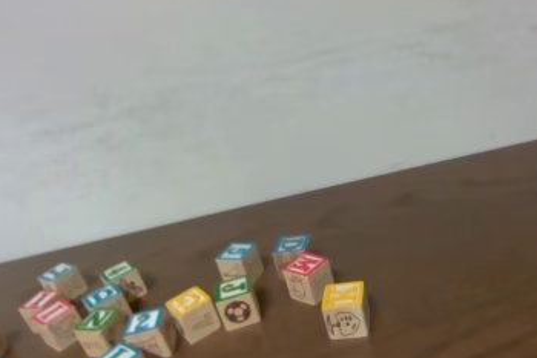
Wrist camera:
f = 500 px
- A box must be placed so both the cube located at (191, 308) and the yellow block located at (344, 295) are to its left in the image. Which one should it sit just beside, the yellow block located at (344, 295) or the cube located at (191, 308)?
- The yellow block
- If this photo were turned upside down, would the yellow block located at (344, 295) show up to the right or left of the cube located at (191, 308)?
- Left
